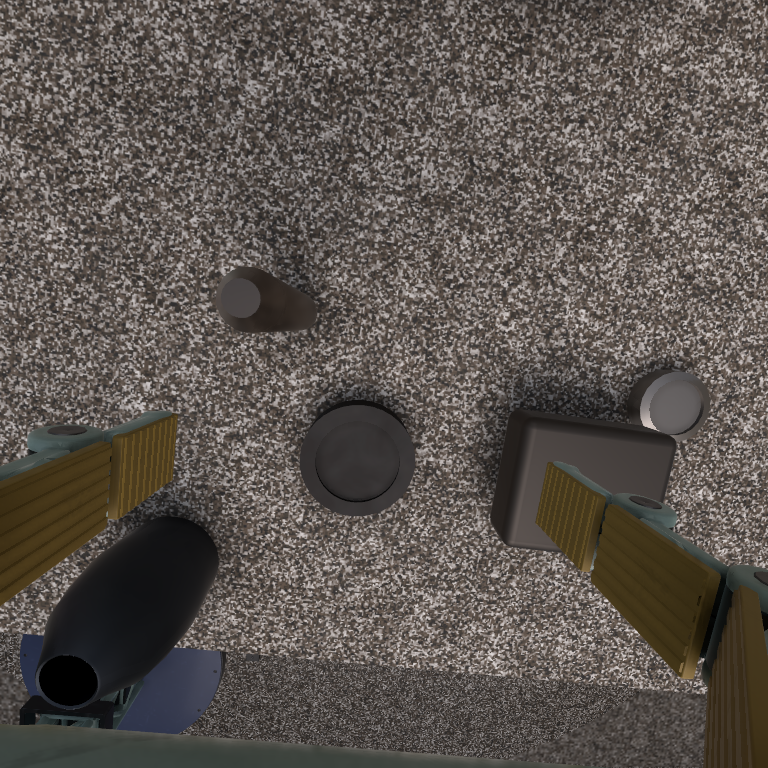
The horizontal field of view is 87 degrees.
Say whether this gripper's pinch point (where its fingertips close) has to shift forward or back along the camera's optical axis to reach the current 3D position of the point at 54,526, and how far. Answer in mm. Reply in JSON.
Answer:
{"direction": "back", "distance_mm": 79}

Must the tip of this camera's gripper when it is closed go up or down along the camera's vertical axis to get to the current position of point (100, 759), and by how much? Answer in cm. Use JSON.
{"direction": "up", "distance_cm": 1.9}

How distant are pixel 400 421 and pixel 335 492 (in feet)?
0.304

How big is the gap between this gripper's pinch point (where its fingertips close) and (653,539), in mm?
117

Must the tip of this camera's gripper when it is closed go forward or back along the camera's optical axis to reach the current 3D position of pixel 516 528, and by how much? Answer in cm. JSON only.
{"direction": "forward", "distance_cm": 15.6}

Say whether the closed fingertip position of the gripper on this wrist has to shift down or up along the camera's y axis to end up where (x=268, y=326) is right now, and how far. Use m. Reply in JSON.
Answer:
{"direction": "up", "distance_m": 0.073}

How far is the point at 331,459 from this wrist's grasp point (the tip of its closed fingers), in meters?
0.197

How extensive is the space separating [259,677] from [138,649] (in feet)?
4.279

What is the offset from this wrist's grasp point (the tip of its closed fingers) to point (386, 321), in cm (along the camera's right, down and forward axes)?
(1.2, -10.2, 20.0)

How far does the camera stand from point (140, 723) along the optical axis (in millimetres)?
1042

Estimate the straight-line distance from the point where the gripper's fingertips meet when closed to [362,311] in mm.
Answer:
228

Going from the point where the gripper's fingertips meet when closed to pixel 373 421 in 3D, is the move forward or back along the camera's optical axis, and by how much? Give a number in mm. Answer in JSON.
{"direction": "forward", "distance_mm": 183}

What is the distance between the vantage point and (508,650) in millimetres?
453

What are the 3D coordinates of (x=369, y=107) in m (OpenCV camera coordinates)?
(-0.013, -0.252, 0.369)

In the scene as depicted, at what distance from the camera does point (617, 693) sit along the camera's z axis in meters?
1.402

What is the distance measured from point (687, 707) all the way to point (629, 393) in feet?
5.628

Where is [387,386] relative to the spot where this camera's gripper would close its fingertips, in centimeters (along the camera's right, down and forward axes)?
(1.3, -3.9, 20.9)

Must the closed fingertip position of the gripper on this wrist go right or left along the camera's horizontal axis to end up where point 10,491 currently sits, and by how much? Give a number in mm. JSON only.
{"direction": "left", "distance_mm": 83}

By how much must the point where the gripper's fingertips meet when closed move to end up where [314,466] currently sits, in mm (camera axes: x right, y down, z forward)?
(-56, 36, 186)

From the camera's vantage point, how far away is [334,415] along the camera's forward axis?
1.238ft
